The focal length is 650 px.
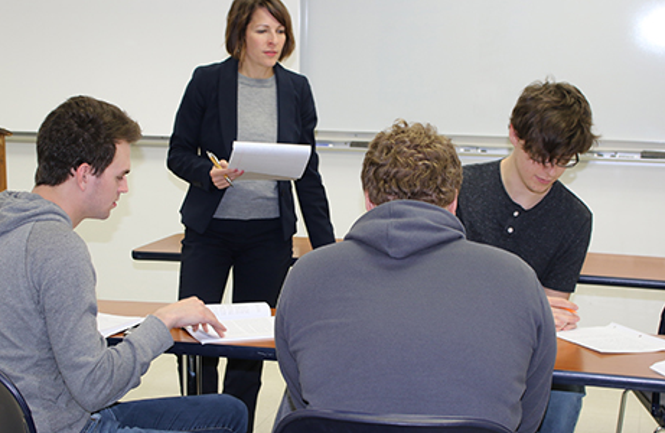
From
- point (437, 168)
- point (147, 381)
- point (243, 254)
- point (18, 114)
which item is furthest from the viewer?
point (18, 114)

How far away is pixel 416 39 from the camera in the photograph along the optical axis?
141 inches

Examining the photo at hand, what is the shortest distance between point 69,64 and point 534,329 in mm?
3660

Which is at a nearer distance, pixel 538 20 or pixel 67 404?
pixel 67 404

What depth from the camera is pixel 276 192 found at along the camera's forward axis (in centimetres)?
232

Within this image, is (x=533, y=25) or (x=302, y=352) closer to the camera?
(x=302, y=352)

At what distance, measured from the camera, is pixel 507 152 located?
3.57m

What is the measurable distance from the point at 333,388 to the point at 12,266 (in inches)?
24.4

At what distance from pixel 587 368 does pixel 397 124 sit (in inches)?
26.7

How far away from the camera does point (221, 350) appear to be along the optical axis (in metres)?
1.54

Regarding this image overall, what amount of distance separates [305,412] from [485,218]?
1.19 m

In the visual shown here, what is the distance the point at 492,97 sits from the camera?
11.7ft

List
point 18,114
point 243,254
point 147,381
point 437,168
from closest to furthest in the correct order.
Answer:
point 437,168 → point 243,254 → point 147,381 → point 18,114

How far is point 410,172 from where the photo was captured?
3.90 feet

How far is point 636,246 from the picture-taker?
353 centimetres

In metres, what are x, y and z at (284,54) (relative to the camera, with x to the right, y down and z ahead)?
(-0.17, -0.58, 2.35)

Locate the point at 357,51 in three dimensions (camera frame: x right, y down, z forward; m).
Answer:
(0.13, -0.92, 3.66)

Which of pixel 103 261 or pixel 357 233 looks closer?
pixel 357 233

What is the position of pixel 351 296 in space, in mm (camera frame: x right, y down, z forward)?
(29, 126, 1027)

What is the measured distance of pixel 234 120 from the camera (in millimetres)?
2296

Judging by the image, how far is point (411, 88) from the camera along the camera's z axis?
11.9 feet

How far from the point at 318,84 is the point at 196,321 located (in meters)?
2.45

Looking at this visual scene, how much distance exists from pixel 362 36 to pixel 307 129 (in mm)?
1391
